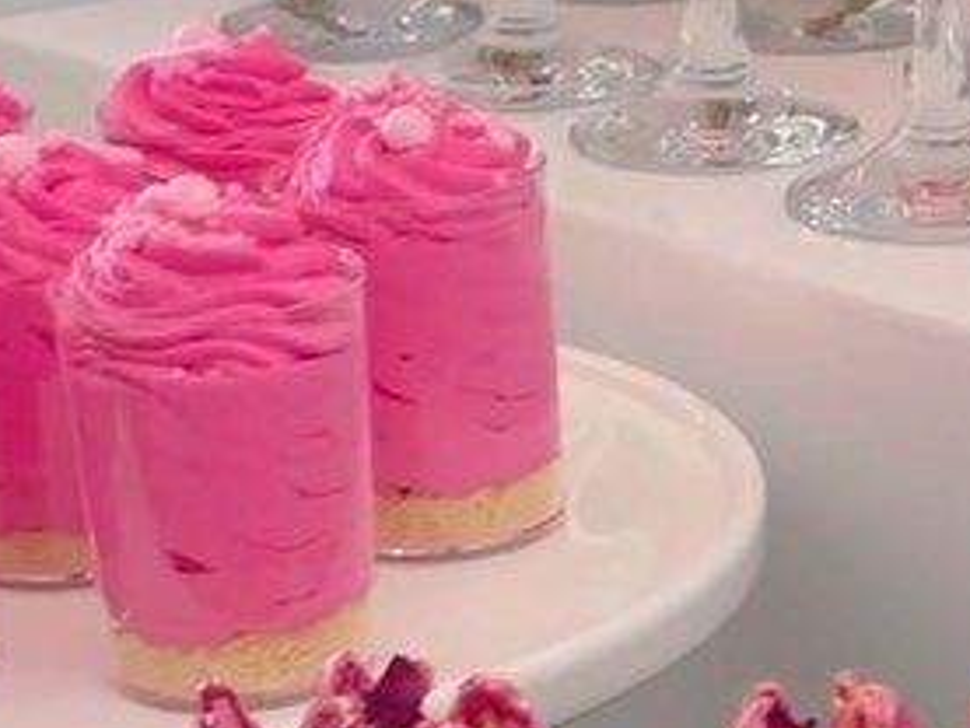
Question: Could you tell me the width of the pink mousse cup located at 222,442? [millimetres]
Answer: 40 millimetres

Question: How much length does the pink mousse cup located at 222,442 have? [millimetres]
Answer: 70 millimetres

